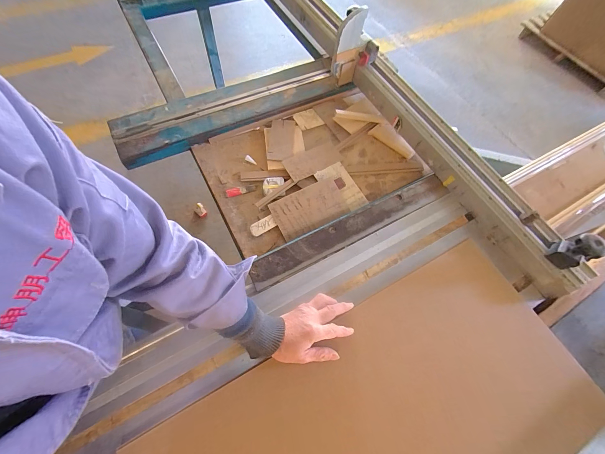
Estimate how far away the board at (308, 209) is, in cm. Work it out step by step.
Edge pixels: (276, 223), (341, 193)
Actual size across the line of sight ≈ 17.3 cm
Size in pixels = sqrt((341 - 276)^2 + (223 - 193)^2) = 72 px
Focal length ≈ 270 px
Distance = focal length * actual size / size in pixels = 270 * 17.3 / 72 = 64.9 cm
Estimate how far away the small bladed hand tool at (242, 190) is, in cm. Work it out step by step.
Edge pixels: (225, 194), (256, 187)
Actual size across the line of sight ≈ 7.8 cm
Size in pixels = sqrt((256 - 225)^2 + (194 - 187)^2) = 32 px
Distance = focal length * actual size / size in pixels = 270 * 7.8 / 32 = 65.8 cm
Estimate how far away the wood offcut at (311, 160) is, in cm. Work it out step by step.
Edge pixels: (287, 172), (338, 149)
Actual size across the line of sight ≈ 14.8 cm
Size in pixels = sqrt((338 - 287)^2 + (172 - 149)^2) = 56 px
Distance = focal length * actual size / size in pixels = 270 * 14.8 / 56 = 71.4 cm
